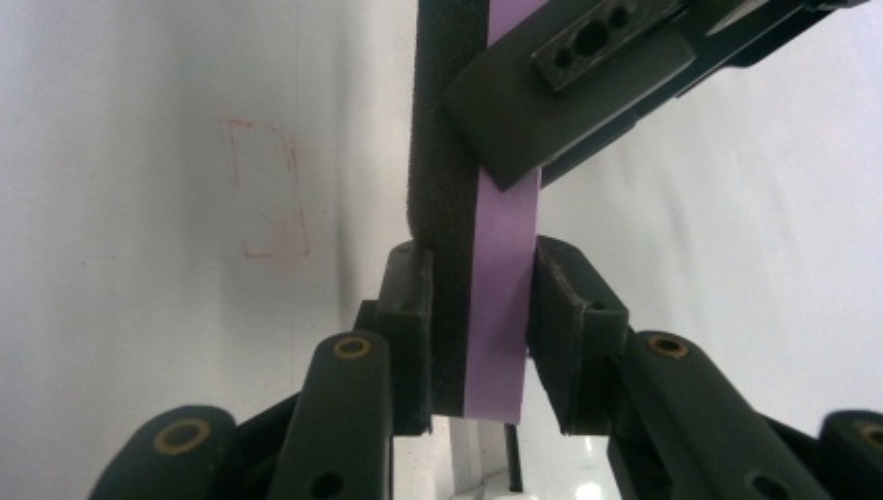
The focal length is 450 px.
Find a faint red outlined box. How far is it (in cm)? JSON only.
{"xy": [271, 188], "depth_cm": 14.8}
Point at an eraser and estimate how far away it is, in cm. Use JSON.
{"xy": [500, 259], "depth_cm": 9.3}
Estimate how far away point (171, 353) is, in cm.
11.4
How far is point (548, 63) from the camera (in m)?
0.079
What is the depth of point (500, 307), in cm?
9.5
